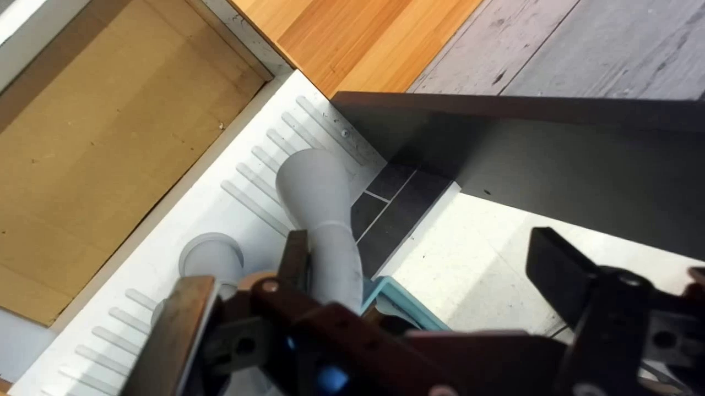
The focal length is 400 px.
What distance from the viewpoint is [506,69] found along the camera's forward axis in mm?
268

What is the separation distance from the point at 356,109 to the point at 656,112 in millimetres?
202

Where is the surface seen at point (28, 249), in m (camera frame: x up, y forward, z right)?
(-0.046, 0.366, -0.293)

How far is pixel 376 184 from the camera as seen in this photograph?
0.356 meters

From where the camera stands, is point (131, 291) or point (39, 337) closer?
point (131, 291)

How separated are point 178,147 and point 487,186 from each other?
30.0 cm

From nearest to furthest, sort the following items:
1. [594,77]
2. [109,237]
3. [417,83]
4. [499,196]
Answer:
[594,77] → [499,196] → [417,83] → [109,237]

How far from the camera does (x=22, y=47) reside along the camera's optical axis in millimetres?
300

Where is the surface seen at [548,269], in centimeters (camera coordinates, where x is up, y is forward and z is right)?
(-2.6, 14.6, 7.1)

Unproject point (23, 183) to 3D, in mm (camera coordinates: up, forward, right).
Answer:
(13, 354, -287)

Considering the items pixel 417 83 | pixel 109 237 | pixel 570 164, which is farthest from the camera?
pixel 109 237

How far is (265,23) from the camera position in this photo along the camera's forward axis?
308 mm

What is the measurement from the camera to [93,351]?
1.048 feet

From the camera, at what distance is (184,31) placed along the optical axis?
37.5cm

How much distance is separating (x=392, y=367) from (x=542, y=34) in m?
0.263

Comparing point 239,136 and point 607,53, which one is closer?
point 607,53

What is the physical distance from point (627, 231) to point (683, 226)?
2.9 cm

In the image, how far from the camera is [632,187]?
15.3 cm

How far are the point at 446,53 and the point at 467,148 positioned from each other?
169 millimetres

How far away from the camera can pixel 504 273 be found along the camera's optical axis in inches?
15.19

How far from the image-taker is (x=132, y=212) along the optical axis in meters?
0.395

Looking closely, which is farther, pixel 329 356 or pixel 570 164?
pixel 570 164

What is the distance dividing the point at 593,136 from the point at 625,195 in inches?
1.37
